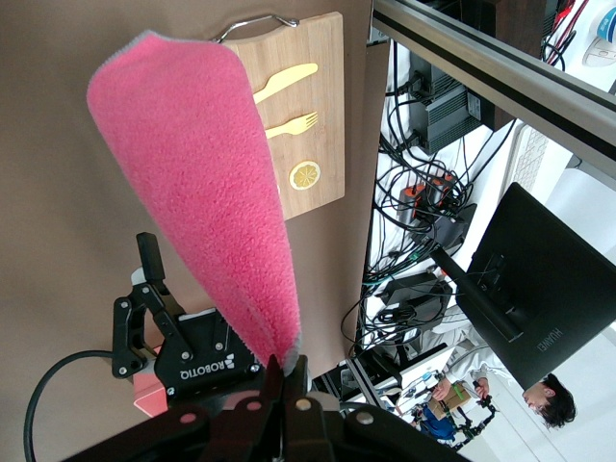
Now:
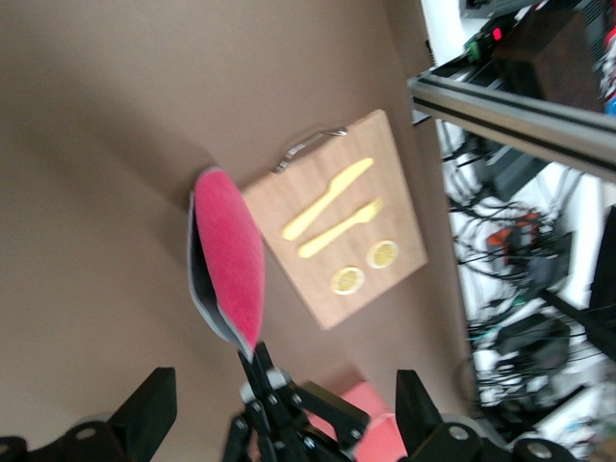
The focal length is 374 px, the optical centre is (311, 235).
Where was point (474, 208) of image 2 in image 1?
[401, 154]
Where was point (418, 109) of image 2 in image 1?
[376, 26]
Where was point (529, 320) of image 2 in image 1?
[418, 277]
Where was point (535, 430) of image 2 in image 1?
[397, 375]
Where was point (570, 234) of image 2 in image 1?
[472, 205]
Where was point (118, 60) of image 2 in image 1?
out of view
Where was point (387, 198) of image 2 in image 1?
[322, 116]
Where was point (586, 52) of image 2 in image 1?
[541, 16]
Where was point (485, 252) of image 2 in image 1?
[399, 201]
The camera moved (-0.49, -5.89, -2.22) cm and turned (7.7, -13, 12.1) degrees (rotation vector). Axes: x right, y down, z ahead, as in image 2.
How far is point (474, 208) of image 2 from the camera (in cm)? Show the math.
Same point in image 1: (401, 154)
Lens distortion: small
Without the rotation = (401, 154) rotated by (-7.7, 13, -12.1) degrees = (478, 174)
Disparity in y = 174 - 208 = -34 px
Pixels from centre = 174 - 235 = -61 px
Depth = (focal length * move down - pixels from centre * move ahead) / disparity = (374 * (-5.89) - (-61) * (-2.22)) / (-34) = (-2202.86 - 135.42) / (-34) = -2338.28 / (-34) = 68.8 cm
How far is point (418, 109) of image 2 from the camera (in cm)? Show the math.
Same point in image 1: (376, 26)
Lens distortion: small
Without the rotation = (376, 26) rotated by (-7.7, 13, -12.1) degrees = (420, 61)
Disparity in y = 61 - 109 = -48 px
Pixels from centre = 61 - 235 = -174 px
Depth = (focal length * move down - pixels from centre * move ahead) / disparity = (374 * (-5.89) - (-174) * (-2.22)) / (-48) = (-2202.86 - 386.28) / (-48) = -2589.14 / (-48) = 53.9 cm
